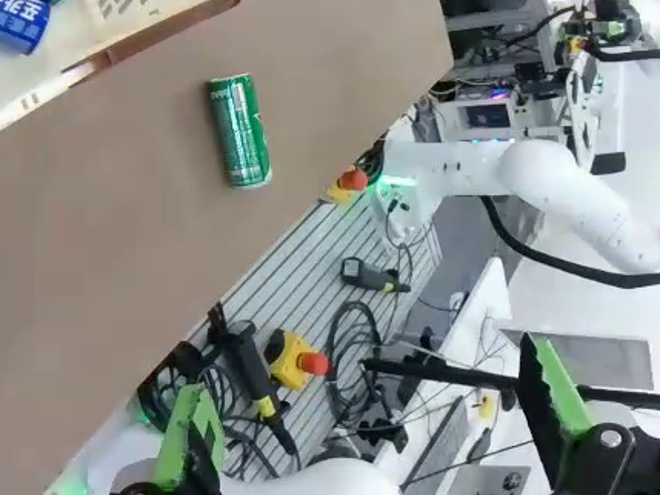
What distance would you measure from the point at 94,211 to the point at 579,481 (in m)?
0.496

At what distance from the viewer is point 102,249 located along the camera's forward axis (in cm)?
50.9

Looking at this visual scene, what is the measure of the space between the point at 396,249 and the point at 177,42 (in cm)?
66.6

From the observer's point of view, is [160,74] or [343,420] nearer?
[160,74]

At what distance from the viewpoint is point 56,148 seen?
46.0 centimetres

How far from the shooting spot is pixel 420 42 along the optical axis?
2.715 ft

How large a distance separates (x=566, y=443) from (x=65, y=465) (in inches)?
21.17

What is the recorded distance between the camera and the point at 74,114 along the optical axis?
1.530 ft

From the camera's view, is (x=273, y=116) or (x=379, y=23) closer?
(x=273, y=116)

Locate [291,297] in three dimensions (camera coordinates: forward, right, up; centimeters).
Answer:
(89.7, -6.2, -8.1)

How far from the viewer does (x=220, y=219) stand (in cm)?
60.5

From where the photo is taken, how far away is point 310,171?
0.693 m

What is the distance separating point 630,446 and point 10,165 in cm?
49.0

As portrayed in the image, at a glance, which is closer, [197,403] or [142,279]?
[197,403]

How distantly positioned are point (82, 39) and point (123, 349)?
30.7cm

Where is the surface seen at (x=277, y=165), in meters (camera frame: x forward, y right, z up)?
(0.654, -0.062, 0.097)

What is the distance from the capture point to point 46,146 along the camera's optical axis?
45.3 centimetres

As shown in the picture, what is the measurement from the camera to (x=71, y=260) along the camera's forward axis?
48.6 cm

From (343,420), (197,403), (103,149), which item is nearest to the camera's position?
(197,403)

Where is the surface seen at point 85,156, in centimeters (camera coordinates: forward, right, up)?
(48.3, -22.8, 8.4)

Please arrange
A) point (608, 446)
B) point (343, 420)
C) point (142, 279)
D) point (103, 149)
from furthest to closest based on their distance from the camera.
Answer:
point (343, 420) > point (142, 279) > point (103, 149) > point (608, 446)

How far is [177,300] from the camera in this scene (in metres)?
0.579

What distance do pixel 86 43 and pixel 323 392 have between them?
2.301 feet
